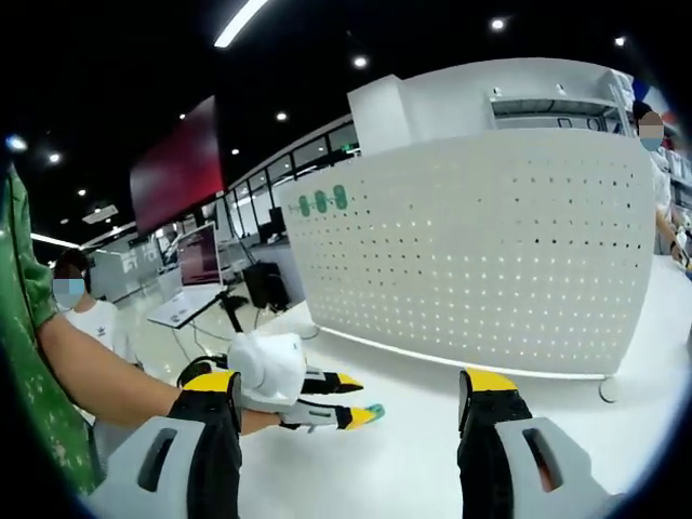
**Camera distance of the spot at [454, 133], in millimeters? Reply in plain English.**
Somewhere near 2103mm.

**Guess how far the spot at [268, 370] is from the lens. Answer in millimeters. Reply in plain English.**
166mm or so.

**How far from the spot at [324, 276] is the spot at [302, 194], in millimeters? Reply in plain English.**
Roughly 183mm in a straight line.

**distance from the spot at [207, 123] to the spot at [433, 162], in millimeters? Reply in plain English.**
About 669mm apart.

